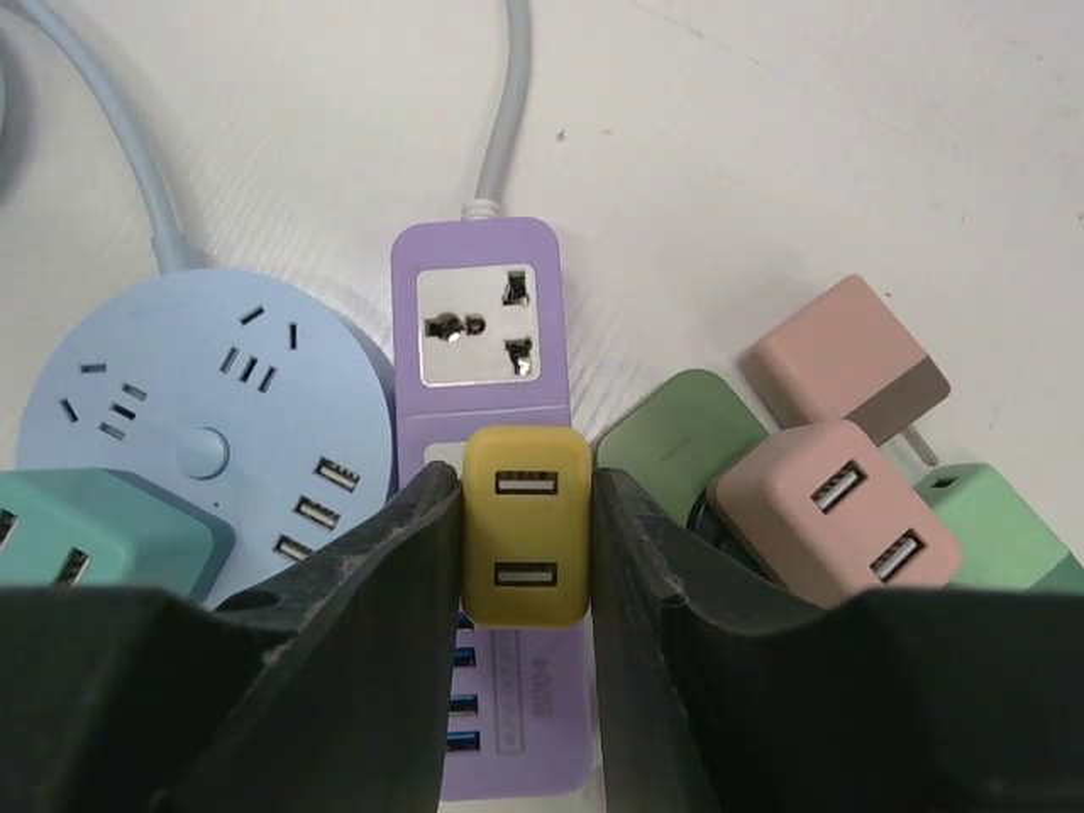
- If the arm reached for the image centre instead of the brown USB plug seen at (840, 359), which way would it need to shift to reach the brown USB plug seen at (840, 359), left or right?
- Right
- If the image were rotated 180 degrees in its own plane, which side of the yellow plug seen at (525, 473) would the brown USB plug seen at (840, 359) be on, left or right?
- Left
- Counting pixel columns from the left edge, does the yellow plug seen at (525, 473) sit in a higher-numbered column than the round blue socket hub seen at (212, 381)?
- Yes
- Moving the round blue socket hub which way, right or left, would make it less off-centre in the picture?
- Right
